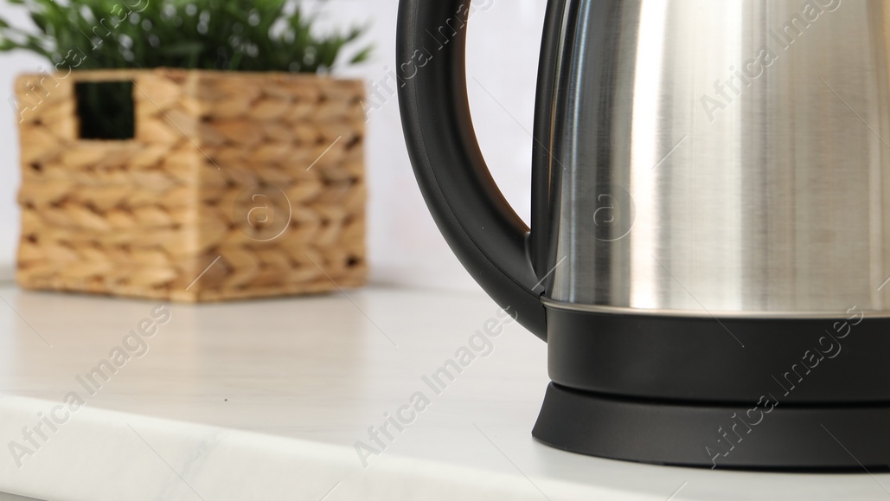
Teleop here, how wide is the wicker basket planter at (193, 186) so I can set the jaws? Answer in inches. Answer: Best guess: 5.1 inches.
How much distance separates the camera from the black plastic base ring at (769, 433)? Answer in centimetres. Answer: 62.8 centimetres or so.
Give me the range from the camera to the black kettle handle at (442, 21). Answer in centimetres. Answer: Looks like 70.1 centimetres.
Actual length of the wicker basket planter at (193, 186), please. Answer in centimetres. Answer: Maybe 19.7 centimetres.
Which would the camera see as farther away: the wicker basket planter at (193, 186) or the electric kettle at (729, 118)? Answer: The wicker basket planter is more distant.
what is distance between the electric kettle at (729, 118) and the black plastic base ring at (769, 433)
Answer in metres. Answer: Around 0.098 metres, point to point.
